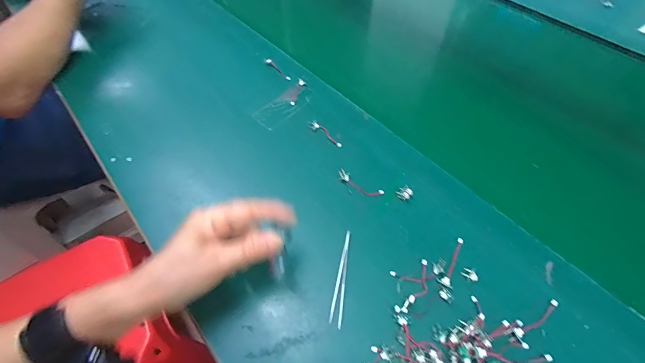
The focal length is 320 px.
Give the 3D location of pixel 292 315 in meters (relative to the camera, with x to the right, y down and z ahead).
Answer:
(-0.031, 0.138, 0.324)

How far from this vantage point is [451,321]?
1.031 feet

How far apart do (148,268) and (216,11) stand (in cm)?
62.8

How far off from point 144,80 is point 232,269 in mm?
582

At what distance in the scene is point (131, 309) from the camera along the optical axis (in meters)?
0.259

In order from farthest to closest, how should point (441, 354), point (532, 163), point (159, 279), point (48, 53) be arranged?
point (532, 163), point (48, 53), point (441, 354), point (159, 279)

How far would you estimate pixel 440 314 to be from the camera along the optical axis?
319 millimetres

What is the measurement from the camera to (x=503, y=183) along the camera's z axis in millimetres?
935

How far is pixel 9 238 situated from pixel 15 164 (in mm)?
1256

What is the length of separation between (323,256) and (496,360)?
191 millimetres

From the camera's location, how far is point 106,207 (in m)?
1.324

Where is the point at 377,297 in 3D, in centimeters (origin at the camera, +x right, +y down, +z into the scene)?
(5.7, 12.0, 32.9)

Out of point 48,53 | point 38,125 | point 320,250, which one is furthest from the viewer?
point 38,125

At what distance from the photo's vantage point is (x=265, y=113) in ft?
1.635

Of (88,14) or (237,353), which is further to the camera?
(88,14)

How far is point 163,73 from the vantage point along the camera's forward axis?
27.17 inches

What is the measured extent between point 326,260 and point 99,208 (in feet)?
4.404

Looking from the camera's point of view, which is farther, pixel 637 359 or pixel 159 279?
pixel 637 359

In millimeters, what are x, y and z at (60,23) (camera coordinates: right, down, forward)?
(-434, -261, 522)

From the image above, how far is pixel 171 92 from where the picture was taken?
0.724m

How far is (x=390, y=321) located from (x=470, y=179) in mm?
810

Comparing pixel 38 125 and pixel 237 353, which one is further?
pixel 38 125

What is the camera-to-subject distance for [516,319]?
12.49 inches
